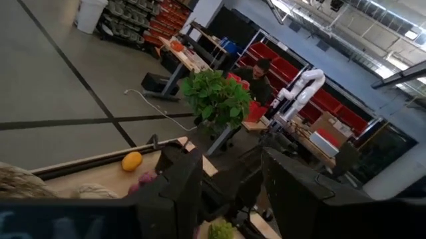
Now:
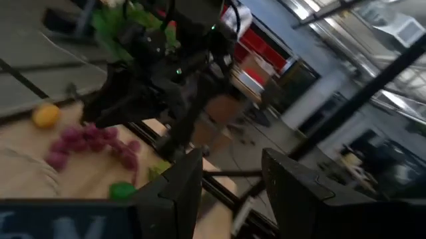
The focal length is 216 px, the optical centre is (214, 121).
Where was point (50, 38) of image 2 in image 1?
[145, 96]
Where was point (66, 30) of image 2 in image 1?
[157, 90]
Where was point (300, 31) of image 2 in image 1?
[384, 91]
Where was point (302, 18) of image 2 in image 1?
[385, 77]
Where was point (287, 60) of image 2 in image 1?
[369, 122]
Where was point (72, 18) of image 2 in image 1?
[164, 80]
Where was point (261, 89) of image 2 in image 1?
[336, 151]
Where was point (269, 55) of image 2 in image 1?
[345, 116]
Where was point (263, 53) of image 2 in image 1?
[338, 114]
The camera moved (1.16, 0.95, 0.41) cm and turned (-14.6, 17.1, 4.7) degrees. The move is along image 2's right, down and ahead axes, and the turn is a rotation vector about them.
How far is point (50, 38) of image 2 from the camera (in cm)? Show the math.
Match in image 1: (145, 96)
Lens distortion: small
Corrected for the turn = (145, 96) rotated by (14.6, -17.1, -4.7) degrees = (50, 38)
Shift in x = 50 - 50 = 0 px, too small to triangulate
Depth by eye ≈ 251.2 cm
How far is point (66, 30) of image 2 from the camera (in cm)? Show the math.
Match in image 1: (157, 90)
Lens distortion: small
Corrected for the turn = (157, 90) rotated by (14.6, -17.1, -4.7) degrees = (66, 30)
Shift in x = 66 - 66 = 0 px, too small to triangulate
Depth by eye ≈ 272.0 cm
